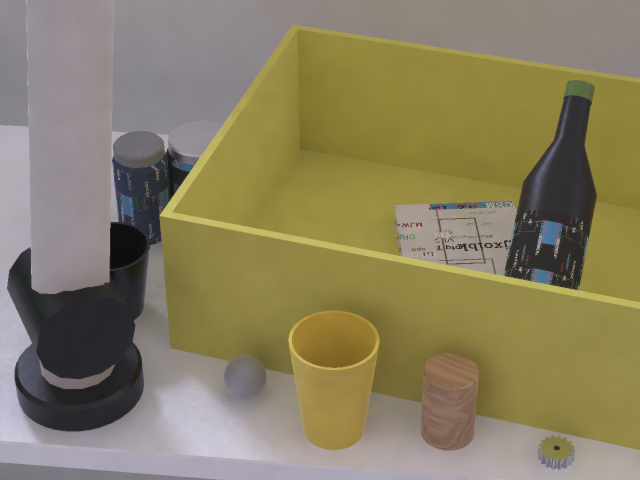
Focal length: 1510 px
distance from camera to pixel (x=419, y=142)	1.8 m
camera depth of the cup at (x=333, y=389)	1.4 m
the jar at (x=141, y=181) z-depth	1.7 m
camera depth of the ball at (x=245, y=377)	1.5 m
